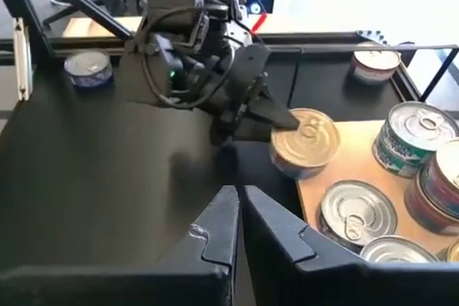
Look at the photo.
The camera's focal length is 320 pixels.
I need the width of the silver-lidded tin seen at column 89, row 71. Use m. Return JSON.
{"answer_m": 0.080}
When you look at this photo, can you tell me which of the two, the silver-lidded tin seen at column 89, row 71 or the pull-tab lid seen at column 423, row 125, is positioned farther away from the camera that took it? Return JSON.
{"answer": "silver-lidded tin"}
